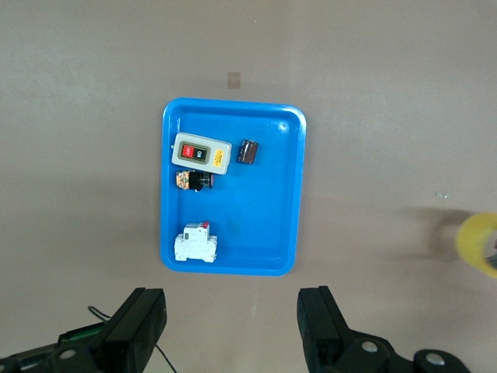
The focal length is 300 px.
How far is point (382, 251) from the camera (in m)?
0.63
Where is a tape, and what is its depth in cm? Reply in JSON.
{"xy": [475, 237], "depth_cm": 56.1}
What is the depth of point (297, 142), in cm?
56.3
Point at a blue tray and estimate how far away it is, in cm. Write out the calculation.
Position in the image: (251, 206)
Endpoints: (226, 273), (235, 102)
Apparent size = sqrt((235 - 226)^2 + (273 - 102)^2) = 171 px
Real size ≈ 32.7 cm
Distance from the camera = focal length * real size / apparent size = 300 * 32.7 / 171 = 57.4 cm
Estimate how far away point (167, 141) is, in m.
0.55
